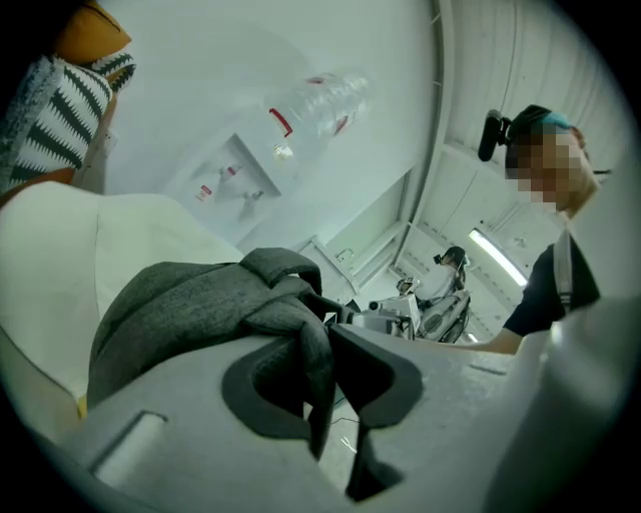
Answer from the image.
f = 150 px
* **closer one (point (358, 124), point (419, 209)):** Point (358, 124)
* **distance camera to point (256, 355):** 6 cm
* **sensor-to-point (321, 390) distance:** 8 cm
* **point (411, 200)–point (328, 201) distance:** 204 cm
